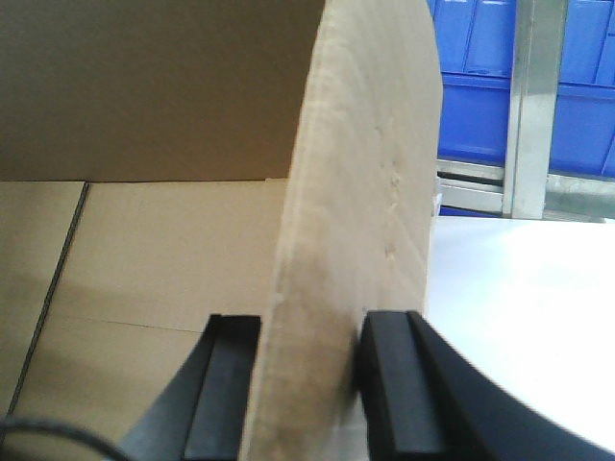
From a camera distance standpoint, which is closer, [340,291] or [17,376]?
[340,291]

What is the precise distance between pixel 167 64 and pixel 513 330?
0.571m

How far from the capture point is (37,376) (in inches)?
15.01

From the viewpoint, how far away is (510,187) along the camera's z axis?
2.633 ft

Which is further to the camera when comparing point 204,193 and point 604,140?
point 604,140

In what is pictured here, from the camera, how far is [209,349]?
0.302 feet

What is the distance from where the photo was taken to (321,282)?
8.9cm

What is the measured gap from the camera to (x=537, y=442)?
63 millimetres

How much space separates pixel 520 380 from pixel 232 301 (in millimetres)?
401

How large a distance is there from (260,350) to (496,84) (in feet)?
2.508

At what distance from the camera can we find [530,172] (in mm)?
778

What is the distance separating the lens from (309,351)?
83mm

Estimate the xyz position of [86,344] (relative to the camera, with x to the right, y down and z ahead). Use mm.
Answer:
(-171, 101, 374)

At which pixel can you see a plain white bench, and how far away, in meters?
(519, 317), 0.650 meters

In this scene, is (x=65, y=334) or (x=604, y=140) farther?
(x=604, y=140)

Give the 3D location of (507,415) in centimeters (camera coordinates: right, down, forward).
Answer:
(2.9, 2.9, 6.9)

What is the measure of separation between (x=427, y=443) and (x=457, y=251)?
2.115ft

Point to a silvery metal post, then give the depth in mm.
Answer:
(533, 107), 729 mm

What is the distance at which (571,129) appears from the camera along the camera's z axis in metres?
0.746
